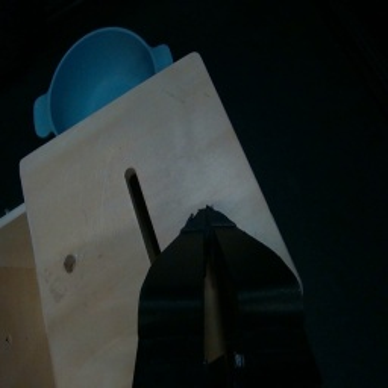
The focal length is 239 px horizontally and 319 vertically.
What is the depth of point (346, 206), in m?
0.238
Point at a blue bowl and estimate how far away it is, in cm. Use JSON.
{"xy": [99, 78], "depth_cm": 28.8}
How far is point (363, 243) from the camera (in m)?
0.228
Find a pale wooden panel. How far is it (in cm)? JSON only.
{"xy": [121, 260], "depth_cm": 14.9}
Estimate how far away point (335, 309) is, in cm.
21.8
